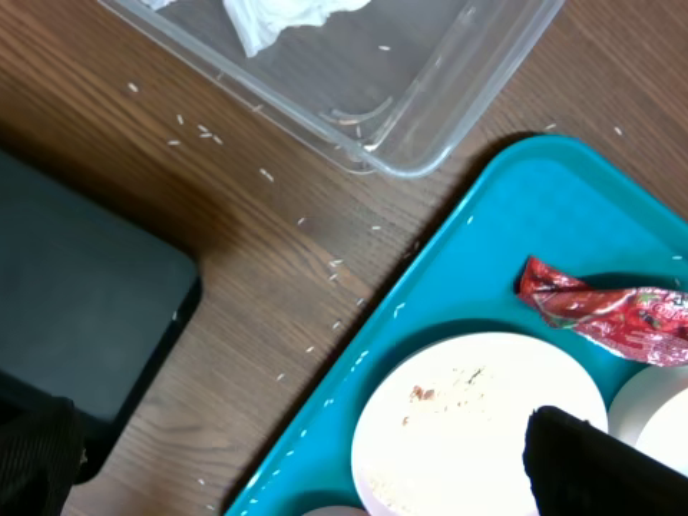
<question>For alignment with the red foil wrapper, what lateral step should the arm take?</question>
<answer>right by 23.1 centimetres</answer>
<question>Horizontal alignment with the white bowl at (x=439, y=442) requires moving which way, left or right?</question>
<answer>right</answer>
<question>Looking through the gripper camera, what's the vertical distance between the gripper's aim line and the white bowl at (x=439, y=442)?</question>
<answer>down by 20.4 centimetres</answer>
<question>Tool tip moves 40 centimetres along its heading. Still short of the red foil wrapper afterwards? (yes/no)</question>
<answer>no</answer>
